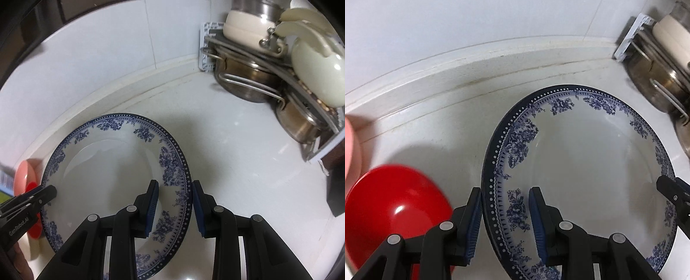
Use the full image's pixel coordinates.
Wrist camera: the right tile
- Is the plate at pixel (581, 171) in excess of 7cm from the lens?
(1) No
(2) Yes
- 2
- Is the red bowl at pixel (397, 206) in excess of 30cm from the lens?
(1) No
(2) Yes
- 1
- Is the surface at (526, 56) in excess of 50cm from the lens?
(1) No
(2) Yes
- 1
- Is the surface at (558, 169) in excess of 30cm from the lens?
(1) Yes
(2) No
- 2
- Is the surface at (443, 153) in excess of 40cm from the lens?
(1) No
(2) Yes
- 1
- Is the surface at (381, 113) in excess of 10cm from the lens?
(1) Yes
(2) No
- 1
